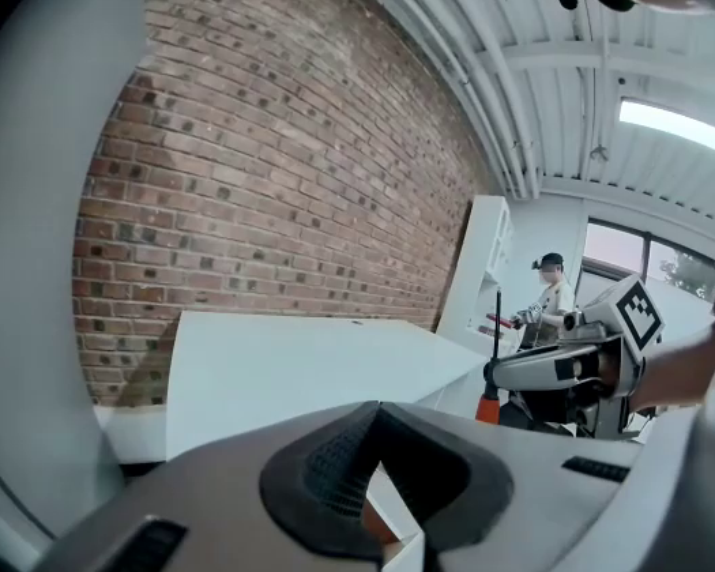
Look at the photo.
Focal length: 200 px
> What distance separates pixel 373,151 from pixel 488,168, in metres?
1.690 m
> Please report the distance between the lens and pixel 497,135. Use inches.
55.1 in
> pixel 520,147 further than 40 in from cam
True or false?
true
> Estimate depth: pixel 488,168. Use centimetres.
182.6 cm
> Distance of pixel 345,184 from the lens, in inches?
35.6 in
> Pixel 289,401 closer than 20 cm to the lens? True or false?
false
